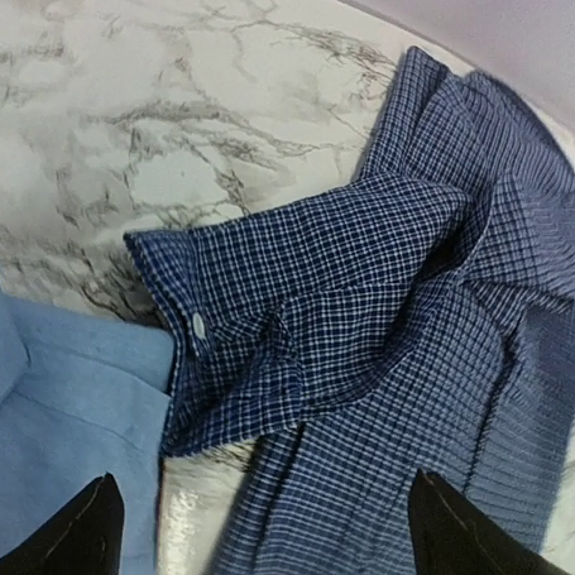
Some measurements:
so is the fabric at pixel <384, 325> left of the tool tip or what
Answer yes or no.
no
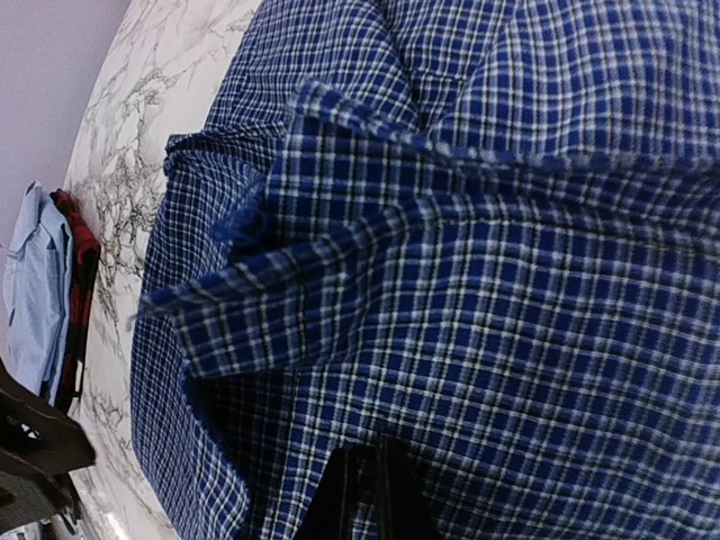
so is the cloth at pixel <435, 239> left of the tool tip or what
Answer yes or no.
no
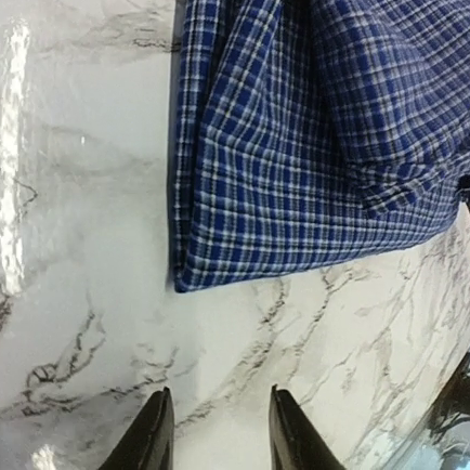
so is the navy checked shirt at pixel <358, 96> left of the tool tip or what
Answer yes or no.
no
